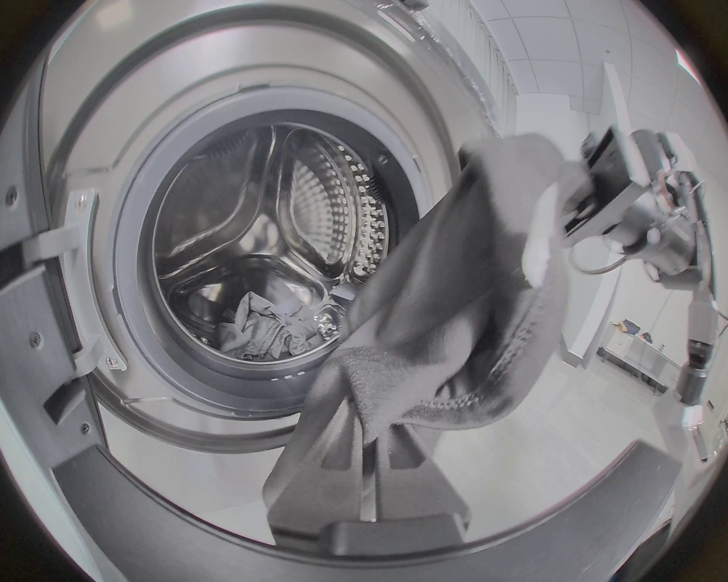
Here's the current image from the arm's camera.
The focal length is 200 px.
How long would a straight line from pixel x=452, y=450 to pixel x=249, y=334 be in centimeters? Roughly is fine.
Approx. 64 cm

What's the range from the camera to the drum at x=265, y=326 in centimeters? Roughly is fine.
Approx. 31 cm

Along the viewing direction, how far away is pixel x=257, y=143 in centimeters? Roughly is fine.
Approx. 31 cm

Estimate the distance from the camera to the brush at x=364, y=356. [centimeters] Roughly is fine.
Not in frame

